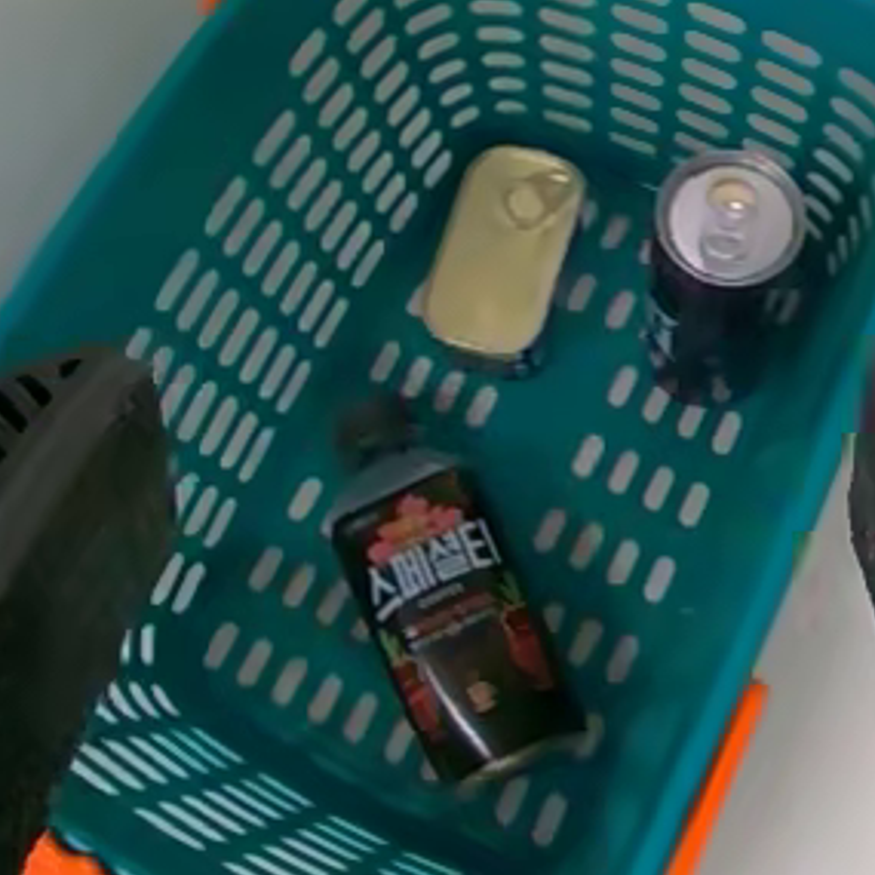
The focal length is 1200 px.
Could you tell me how long the bottle is in the real world (inches)? Answer in a sentence.
The longest visible dimension of the bottle is 6.4 inches.
Could a parallel gripper set to 5 inches close around the bottle?
Yes.
Which object has the greater depth, the basket or the bottle? Answer in a sentence.
Of the basket and the bottle, the one farther from the camera is the bottle.
